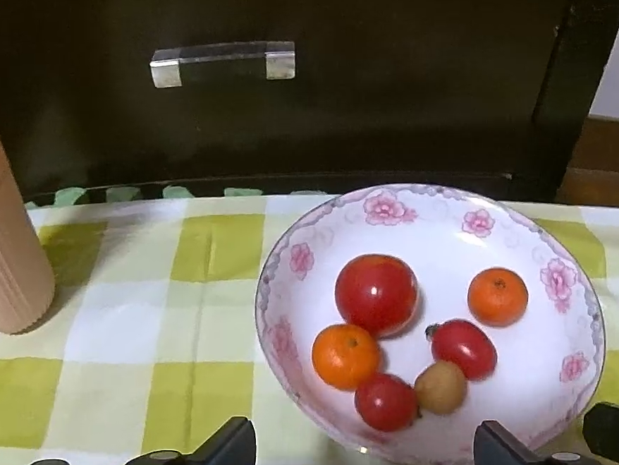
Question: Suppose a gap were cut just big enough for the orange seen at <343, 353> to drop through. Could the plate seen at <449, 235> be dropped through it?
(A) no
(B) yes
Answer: A

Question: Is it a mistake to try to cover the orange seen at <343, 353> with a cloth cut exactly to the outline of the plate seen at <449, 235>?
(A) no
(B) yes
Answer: A

